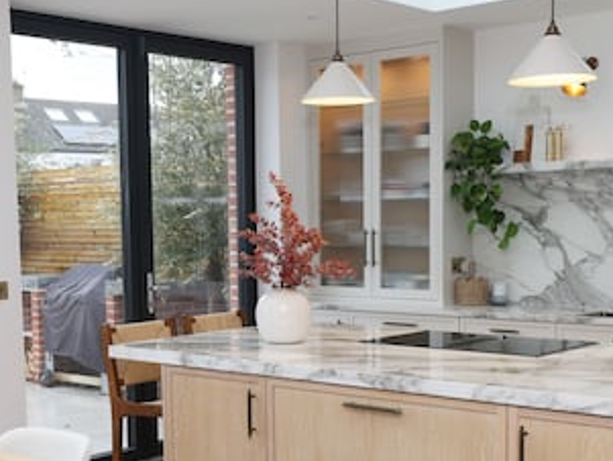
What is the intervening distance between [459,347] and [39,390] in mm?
2781

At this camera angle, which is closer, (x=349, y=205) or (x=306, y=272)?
(x=306, y=272)

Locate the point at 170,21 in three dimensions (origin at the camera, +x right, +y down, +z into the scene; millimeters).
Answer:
(-752, -1134, 5998)

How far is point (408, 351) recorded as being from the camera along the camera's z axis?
395 centimetres

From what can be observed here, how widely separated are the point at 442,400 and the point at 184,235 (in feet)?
11.1

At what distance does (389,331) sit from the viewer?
4.72 meters

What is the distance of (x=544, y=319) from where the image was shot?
5632 millimetres

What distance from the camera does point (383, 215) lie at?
21.8 ft

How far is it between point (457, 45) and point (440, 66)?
0.18 metres

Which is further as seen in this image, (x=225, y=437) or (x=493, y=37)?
(x=493, y=37)

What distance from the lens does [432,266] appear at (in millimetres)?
6398

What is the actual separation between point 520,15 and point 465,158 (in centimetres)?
83

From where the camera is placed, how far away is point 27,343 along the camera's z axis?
5.80 m

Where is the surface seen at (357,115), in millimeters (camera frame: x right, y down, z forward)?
(308, -698, 6733)

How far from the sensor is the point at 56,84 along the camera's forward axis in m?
5.86

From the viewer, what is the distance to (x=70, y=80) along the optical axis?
19.5 feet

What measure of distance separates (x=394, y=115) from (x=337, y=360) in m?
3.06

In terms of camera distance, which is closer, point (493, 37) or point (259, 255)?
point (259, 255)

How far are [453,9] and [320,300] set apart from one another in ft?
6.46

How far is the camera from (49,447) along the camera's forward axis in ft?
10.5

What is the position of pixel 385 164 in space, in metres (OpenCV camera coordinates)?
(0.48, -0.39, 6.64)
